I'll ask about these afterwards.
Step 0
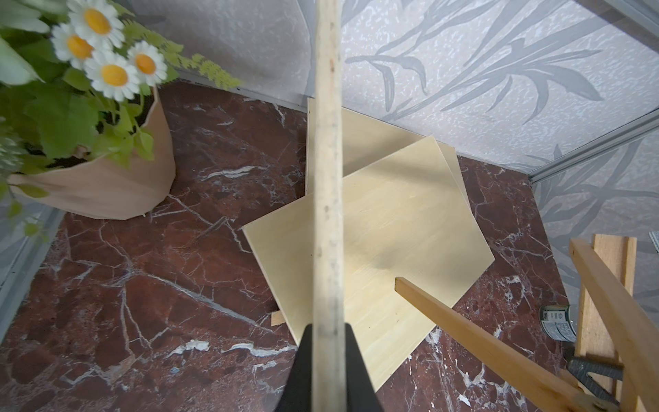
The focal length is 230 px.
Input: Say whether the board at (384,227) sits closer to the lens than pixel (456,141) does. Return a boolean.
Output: true
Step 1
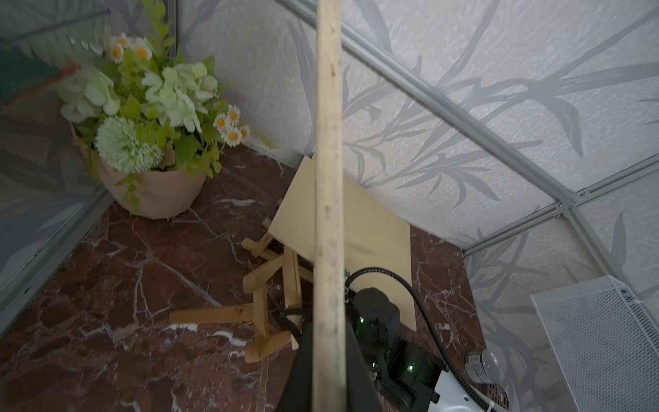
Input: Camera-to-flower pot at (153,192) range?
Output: Approximately 39.0 cm.
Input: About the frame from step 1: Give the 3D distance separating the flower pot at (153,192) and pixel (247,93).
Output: Straight line: 35.8 cm.
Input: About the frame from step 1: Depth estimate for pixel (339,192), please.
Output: 7.1 cm, roughly.
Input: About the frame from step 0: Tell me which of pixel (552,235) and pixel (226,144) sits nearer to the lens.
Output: Pixel (226,144) is closest.
